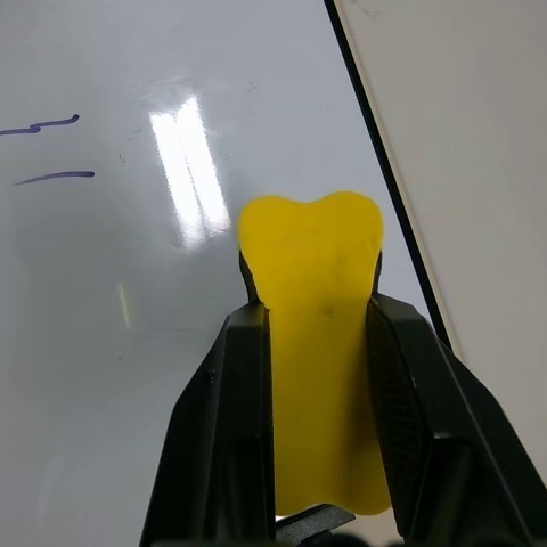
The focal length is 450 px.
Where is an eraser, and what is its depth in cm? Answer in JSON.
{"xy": [316, 296], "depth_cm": 9.5}
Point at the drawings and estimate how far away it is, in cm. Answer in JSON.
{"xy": [58, 176], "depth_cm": 17.4}
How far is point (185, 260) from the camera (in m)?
0.18
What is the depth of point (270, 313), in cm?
9.3
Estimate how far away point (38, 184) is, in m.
0.17
